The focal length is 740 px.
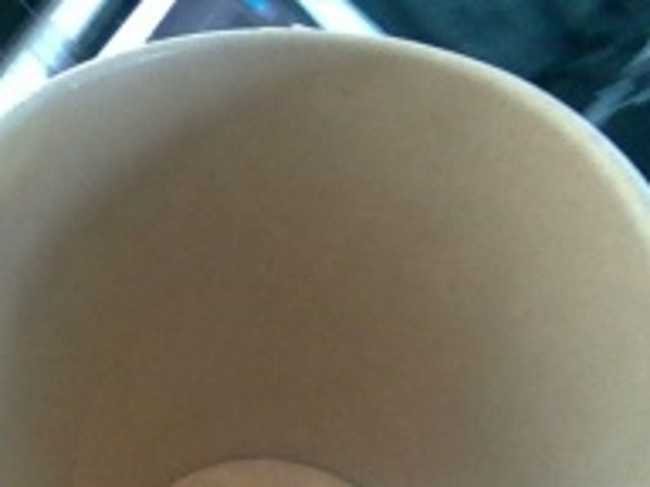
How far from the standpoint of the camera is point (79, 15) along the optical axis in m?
1.558

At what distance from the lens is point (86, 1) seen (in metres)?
1.535

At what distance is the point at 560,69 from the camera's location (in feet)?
8.933

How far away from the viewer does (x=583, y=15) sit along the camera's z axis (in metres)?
2.681

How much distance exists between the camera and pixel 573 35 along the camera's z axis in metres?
2.698

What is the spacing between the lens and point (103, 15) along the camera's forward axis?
5.715ft

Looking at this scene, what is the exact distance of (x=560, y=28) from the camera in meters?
2.665

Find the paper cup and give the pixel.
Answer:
[316, 387]

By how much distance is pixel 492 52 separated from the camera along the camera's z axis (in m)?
2.600
